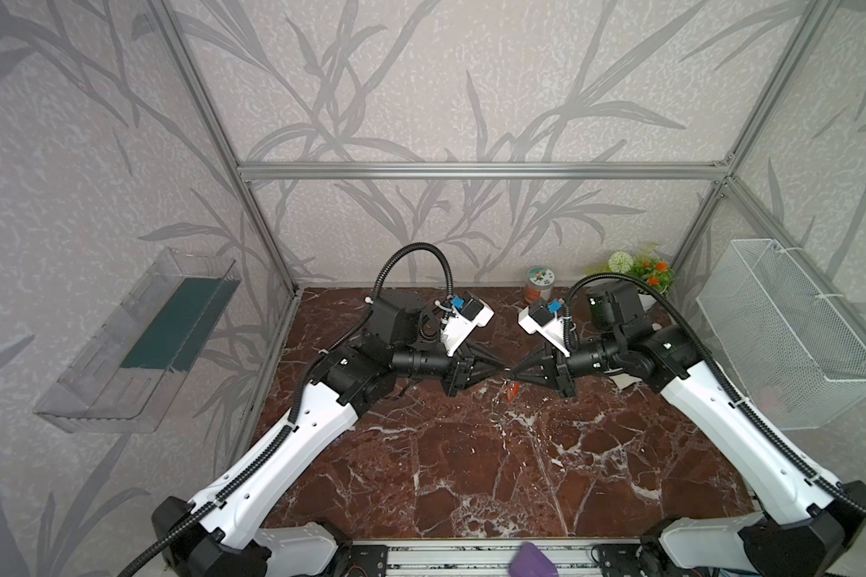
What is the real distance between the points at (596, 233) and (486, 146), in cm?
42.5
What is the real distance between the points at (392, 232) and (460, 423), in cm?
57.3
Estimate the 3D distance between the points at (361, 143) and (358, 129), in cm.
3.3
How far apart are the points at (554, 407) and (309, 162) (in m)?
0.85
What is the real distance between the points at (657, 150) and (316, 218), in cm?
90.0
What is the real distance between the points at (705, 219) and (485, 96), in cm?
67.4
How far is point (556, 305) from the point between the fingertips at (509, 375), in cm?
14.8
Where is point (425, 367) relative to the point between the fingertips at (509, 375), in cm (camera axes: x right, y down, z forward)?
-13.1, -2.3, -8.3
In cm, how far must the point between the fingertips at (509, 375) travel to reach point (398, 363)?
19.6
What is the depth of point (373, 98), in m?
0.86
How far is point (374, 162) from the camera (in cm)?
97.3
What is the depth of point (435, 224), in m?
1.12
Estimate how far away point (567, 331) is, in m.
0.58
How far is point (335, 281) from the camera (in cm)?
127.6
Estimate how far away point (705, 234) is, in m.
1.10
